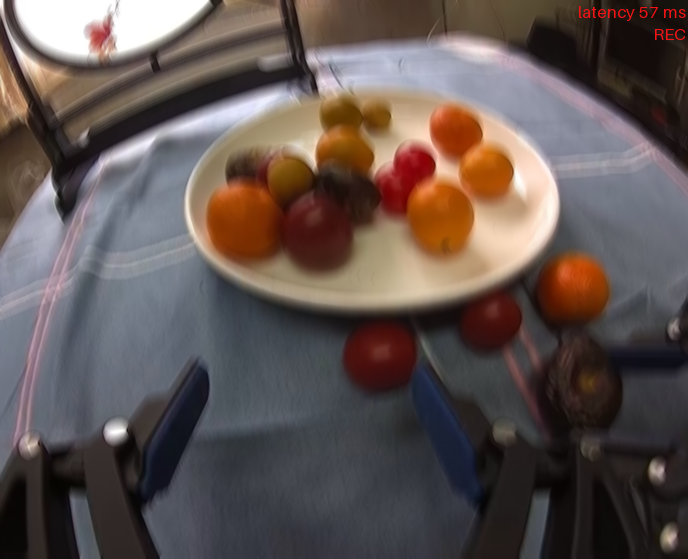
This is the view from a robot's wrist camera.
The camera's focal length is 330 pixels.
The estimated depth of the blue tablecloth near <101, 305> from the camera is eighteen centimetres.
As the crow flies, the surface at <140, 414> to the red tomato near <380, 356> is nine centimetres.
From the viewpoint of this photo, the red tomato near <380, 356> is thirteen centimetres away.
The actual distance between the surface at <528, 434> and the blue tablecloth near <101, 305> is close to twenty-seven centimetres.
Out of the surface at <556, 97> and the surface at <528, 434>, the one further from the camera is the surface at <556, 97>.
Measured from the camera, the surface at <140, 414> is eight centimetres away.
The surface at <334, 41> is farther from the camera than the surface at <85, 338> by seventy-two centimetres.
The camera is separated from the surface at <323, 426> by thirteen centimetres.
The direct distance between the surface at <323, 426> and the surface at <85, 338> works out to sixteen centimetres.
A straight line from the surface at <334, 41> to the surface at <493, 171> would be one hundred one centimetres long.
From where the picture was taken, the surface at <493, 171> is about nineteen centimetres away.
